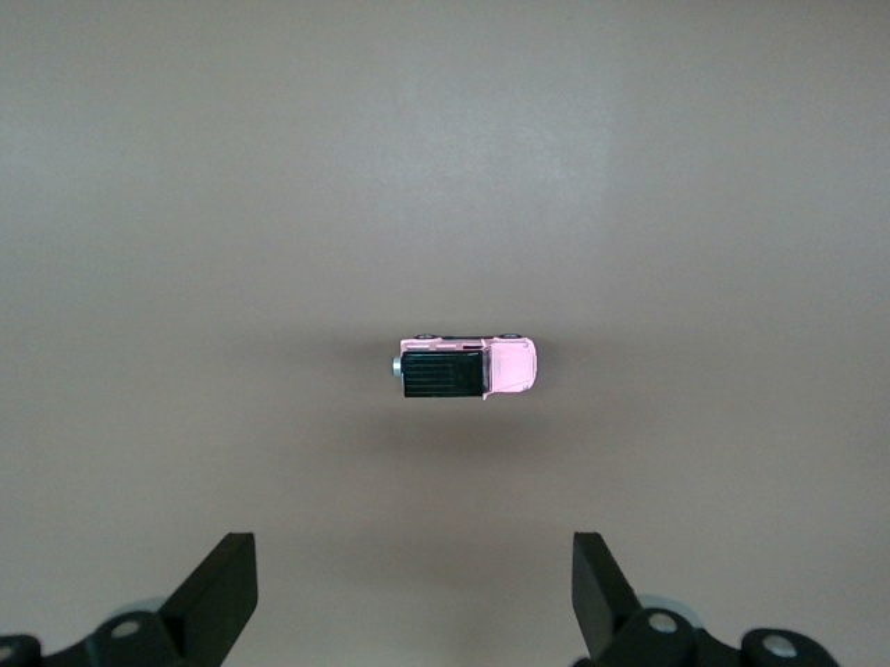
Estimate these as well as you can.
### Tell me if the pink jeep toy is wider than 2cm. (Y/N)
Y.

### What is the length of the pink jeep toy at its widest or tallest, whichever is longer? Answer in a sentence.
The estimate for the length of the pink jeep toy is 12.8cm.

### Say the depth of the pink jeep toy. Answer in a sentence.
From where the picture was taken, the pink jeep toy is about 47.2cm away.

